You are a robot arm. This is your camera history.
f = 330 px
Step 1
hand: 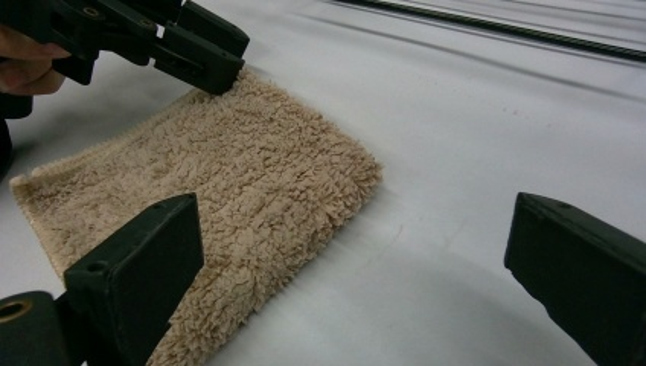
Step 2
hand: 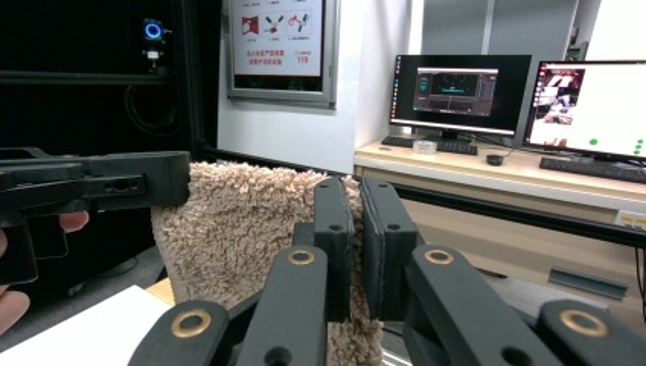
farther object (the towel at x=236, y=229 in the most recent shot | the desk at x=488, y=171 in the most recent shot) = the desk
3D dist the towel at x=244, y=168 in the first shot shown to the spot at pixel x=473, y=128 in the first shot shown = 0.110m
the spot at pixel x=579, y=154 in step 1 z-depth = 0.140m
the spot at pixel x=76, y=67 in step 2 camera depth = 1.219m
